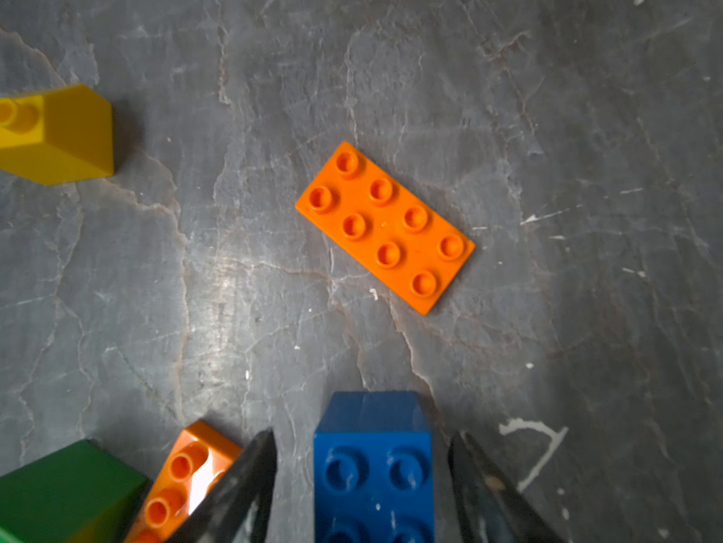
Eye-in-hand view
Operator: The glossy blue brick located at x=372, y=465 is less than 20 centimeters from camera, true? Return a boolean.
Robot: true
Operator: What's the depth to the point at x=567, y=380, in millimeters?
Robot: 112 millimeters
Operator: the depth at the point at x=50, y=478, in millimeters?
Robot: 103 millimeters
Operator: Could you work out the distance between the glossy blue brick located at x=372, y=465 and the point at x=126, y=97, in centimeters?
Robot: 16.9 centimeters
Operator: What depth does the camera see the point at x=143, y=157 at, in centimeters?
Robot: 13.3 centimeters
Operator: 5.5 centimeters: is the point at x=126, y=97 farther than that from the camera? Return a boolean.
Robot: true
